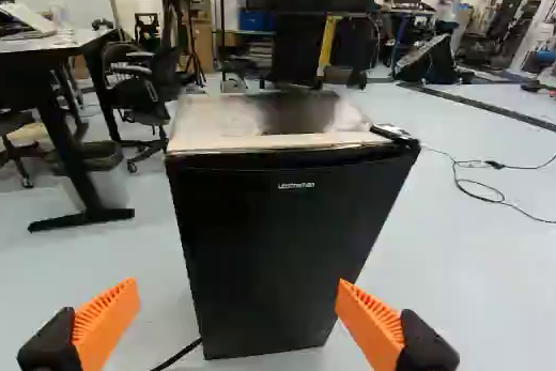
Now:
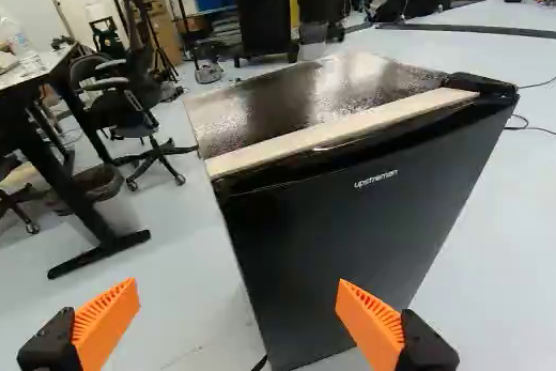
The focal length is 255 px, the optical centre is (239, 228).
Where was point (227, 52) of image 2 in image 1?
[255, 73]
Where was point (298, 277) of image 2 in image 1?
[231, 258]
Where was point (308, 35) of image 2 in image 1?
[332, 76]
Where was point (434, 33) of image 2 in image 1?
[447, 102]
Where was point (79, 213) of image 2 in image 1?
[72, 177]
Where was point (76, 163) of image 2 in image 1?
[87, 135]
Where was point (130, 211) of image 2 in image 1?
[121, 188]
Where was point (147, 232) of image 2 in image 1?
[131, 211]
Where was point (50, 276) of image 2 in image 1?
[30, 229]
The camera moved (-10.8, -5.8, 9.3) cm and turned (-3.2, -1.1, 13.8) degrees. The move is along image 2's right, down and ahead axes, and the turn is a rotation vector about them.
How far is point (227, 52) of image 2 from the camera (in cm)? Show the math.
Match in image 1: (255, 73)
Lens distortion: small
Corrected for the turn = (255, 73) rotated by (3.2, 1.1, -13.8) degrees = (220, 53)
Parallax in x = 220 - 227 = -7 px, too small to triangulate
Depth ≈ 399.9 cm
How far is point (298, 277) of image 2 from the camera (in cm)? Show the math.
Match in image 1: (231, 258)
Lens distortion: small
Corrected for the turn = (231, 258) rotated by (3.2, 1.1, -13.8) degrees = (242, 244)
Parallax in x = 242 - 298 = -56 px
Pixels from centre = 242 - 239 = 3 px
Depth = (focal length × move right - pixels from centre × move ahead) / parallax = (255 × (-10.8) - 3 × 9.3) / (-56) = (-2754 - 27.9) / (-56) = -2781.9 / (-56) = 49.7 cm
